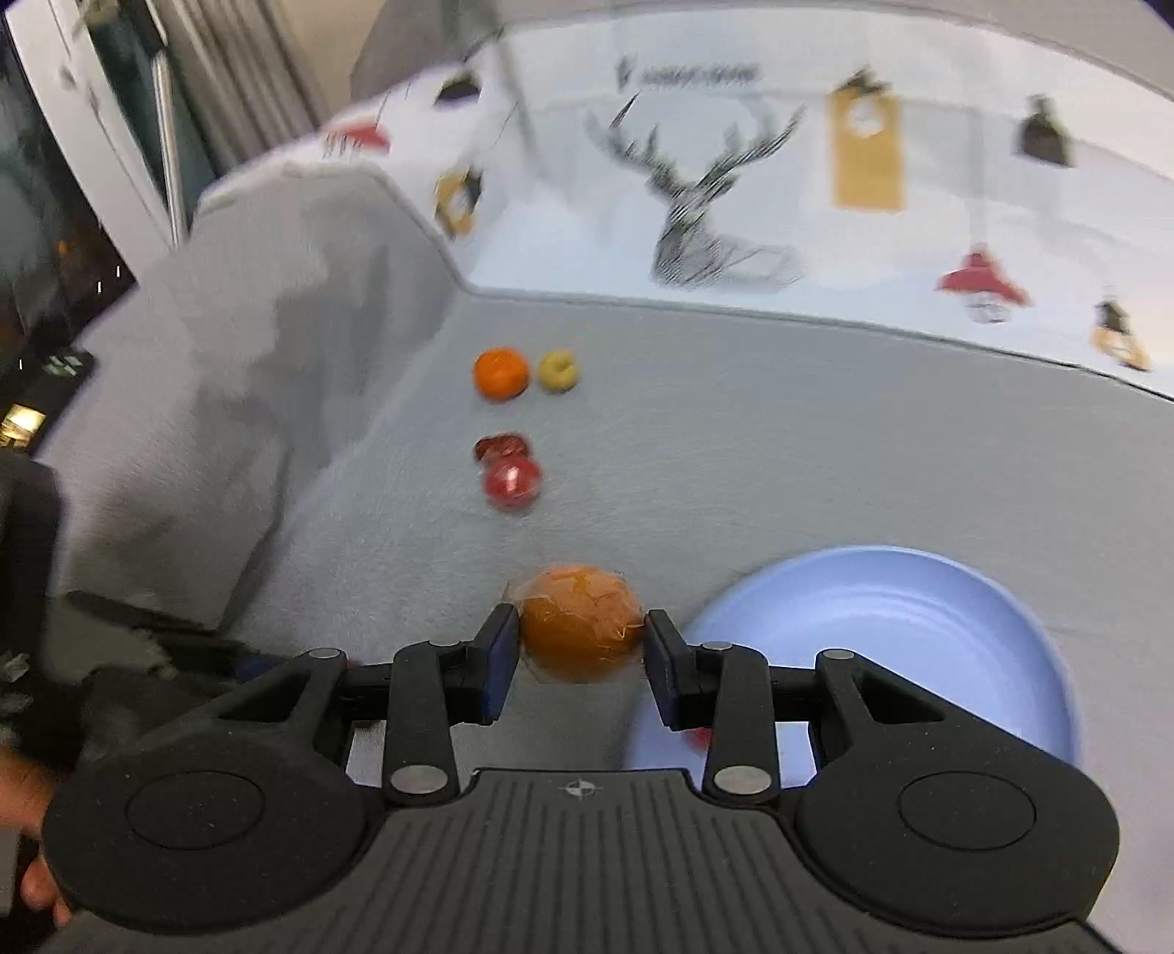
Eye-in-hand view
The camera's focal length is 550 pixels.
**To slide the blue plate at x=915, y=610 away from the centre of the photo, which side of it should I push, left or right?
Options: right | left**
left

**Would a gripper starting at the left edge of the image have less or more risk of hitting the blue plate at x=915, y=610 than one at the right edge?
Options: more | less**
less

